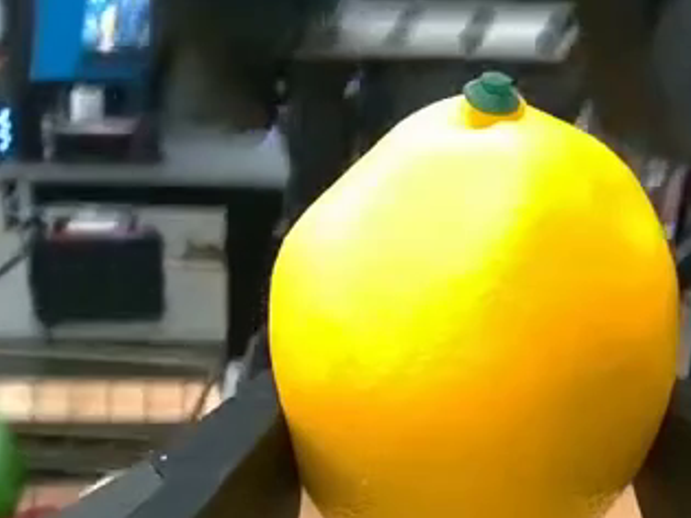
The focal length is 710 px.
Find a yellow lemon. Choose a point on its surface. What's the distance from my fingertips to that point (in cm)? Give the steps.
Where the fingertips would meet: pixel (466, 415), depth ≈ 11.0 cm
Yellow lemon: pixel (474, 301), depth ≈ 7.4 cm
Ahead = object depth - fingertip depth = 7.4 - 11.0 = -3.6 cm
Right of the fingertips ≈ -0.2 cm
Down from the fingertips ≈ -1.8 cm
Distance = √(ahead² + right² + down²) = √((-3.6)² + (-0.2)² + (-1.8)²) = 4.0 cm
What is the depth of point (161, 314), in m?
3.228
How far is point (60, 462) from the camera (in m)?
0.578
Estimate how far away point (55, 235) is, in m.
3.019
